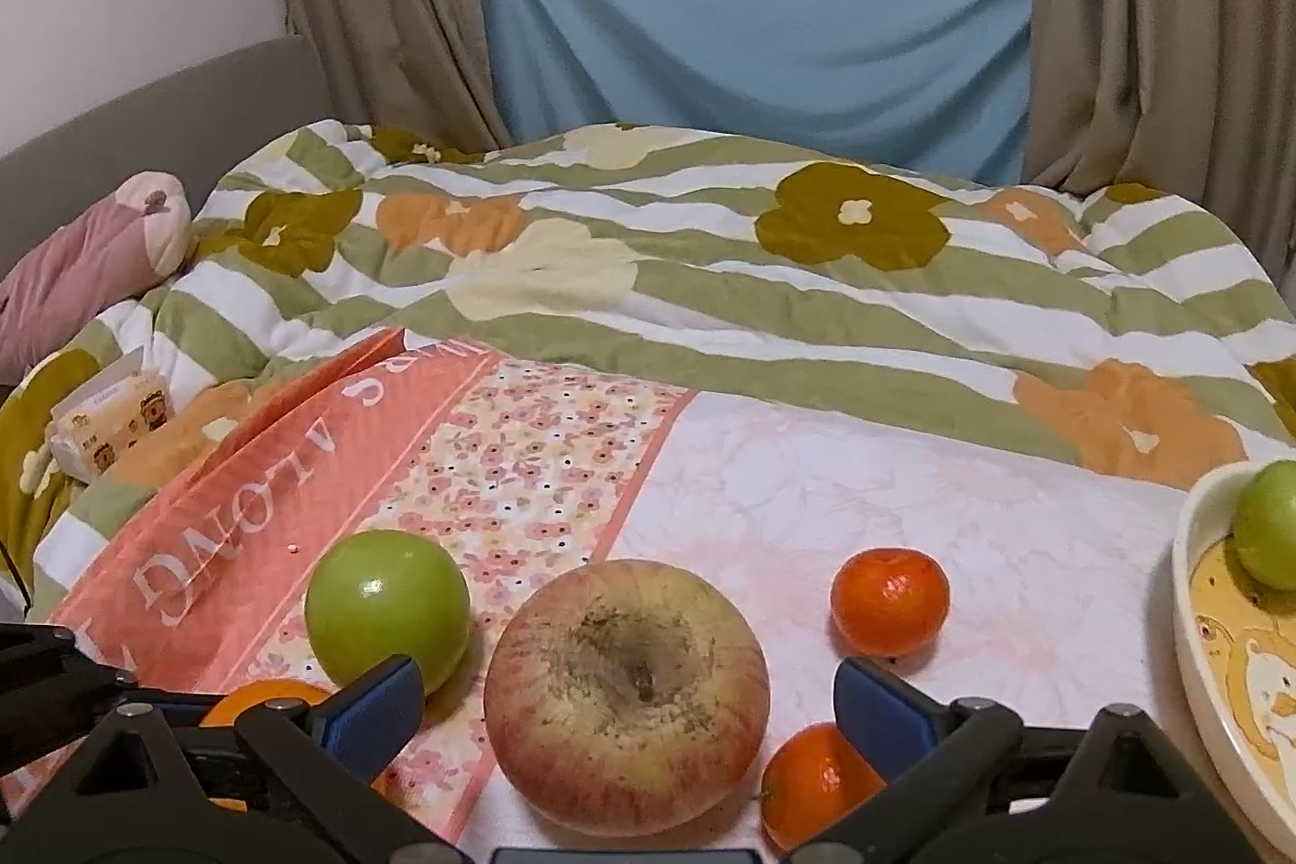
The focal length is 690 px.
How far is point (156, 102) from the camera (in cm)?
84.8
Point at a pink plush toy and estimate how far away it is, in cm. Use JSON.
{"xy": [82, 268], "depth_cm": 67.9}
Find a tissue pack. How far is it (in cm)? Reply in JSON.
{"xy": [110, 422], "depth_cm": 58.8}
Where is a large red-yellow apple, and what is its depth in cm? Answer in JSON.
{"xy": [628, 693], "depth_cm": 14.9}
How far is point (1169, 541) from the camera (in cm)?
22.5
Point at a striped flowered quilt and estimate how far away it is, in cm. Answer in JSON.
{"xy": [705, 286], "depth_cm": 73.2}
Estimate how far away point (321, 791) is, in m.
0.067
